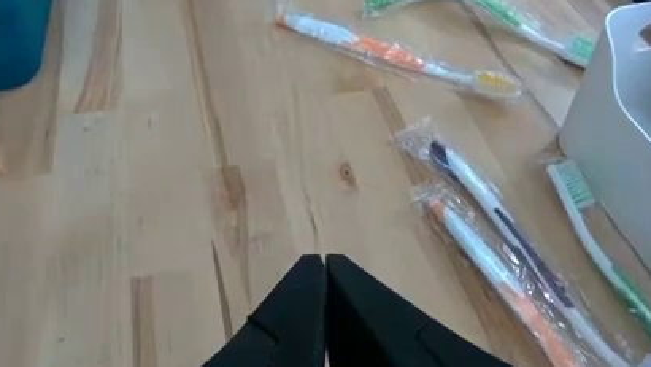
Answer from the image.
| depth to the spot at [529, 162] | 31.9 cm |
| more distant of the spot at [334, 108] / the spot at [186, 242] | The spot at [334, 108] |
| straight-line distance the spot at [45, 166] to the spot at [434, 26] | 29.1 cm |
